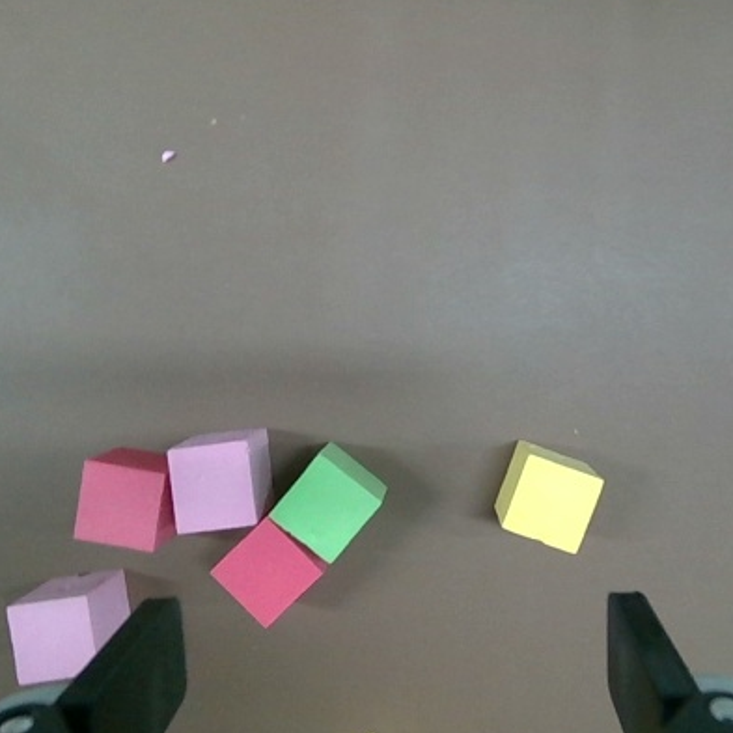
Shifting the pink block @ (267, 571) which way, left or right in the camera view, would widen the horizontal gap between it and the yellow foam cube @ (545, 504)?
left
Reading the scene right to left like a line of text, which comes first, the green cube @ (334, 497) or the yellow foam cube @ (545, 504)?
the yellow foam cube
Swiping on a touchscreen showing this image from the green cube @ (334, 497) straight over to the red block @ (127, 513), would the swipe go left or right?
left
